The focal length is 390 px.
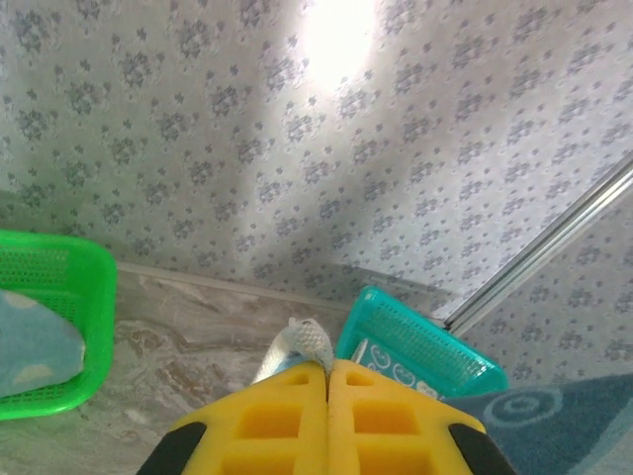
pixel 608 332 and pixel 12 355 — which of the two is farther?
pixel 608 332

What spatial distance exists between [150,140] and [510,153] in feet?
1.95

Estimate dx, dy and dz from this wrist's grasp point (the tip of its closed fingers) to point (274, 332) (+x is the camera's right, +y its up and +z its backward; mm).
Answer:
(-92, -148, -656)

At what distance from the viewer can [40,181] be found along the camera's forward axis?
593 millimetres

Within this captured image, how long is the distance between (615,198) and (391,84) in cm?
51.7

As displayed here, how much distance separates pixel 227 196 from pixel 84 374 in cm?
33.4

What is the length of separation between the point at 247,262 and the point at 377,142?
0.35 meters

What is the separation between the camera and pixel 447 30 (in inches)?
20.42

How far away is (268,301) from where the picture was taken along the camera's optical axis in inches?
31.39

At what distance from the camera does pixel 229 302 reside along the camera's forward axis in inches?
29.67

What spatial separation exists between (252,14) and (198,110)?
151 millimetres

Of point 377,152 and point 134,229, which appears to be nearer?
point 377,152

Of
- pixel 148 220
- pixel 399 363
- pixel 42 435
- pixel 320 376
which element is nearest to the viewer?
pixel 320 376

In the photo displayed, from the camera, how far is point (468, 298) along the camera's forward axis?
97.9 cm

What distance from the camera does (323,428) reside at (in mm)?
62

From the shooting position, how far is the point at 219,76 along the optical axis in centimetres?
52.2

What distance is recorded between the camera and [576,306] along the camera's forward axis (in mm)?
768

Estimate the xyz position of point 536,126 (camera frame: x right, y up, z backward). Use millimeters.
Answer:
(360, 187, -643)

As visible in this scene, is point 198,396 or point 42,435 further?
point 198,396

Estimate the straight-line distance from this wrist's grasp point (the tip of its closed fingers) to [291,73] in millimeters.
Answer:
512

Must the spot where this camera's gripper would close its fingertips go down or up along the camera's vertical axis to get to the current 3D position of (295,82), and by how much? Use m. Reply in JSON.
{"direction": "up", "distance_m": 0.252}

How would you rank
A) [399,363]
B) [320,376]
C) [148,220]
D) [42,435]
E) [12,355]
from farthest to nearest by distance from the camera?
[399,363] > [148,220] > [12,355] > [42,435] > [320,376]

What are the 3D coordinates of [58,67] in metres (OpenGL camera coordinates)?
(-0.333, 0.216, -0.487)

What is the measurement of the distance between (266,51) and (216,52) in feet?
0.21

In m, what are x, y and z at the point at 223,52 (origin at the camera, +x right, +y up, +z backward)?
(-0.128, 0.240, -0.501)

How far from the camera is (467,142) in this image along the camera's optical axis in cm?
64.9

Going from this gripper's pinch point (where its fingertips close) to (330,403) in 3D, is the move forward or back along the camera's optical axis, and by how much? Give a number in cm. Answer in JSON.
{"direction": "back", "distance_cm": 2.3}
